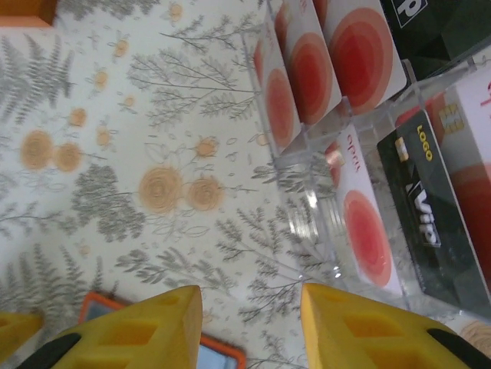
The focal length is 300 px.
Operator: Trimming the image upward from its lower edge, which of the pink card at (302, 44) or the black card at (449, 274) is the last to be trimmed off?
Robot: the pink card
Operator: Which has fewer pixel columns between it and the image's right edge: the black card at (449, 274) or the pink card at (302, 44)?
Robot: the black card
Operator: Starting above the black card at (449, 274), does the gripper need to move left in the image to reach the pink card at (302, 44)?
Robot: yes
